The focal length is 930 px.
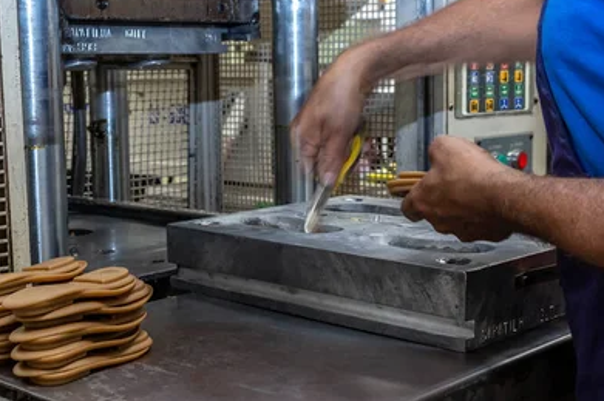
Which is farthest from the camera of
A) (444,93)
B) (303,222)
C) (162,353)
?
(444,93)

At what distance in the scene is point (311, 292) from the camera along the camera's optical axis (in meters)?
1.27

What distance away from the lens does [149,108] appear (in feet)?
7.44

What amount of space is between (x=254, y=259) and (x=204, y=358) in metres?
0.23

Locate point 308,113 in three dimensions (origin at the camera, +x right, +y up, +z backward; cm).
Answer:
(1, 12, -134)

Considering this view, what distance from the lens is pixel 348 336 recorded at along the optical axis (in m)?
1.19

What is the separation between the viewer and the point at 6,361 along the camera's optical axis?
110cm

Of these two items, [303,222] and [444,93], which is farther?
[444,93]

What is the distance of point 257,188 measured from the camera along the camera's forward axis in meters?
2.24

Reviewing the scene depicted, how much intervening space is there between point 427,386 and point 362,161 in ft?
3.69

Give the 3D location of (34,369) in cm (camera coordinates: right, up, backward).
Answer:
(-30, -19, -103)

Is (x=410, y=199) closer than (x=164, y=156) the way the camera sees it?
Yes

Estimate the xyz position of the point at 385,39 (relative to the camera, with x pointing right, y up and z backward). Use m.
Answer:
(0.12, 0.23, -1.36)

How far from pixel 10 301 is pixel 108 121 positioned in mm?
1214

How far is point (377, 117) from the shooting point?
207cm

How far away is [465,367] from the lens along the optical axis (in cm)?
107

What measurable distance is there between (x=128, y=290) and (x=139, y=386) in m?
0.13

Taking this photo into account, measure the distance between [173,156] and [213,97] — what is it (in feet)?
0.60

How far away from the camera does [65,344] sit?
1.04 m

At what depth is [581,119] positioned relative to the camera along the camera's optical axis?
3.05ft

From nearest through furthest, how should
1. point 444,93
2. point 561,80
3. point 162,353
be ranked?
point 561,80 → point 162,353 → point 444,93

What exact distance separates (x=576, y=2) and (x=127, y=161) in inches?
59.5
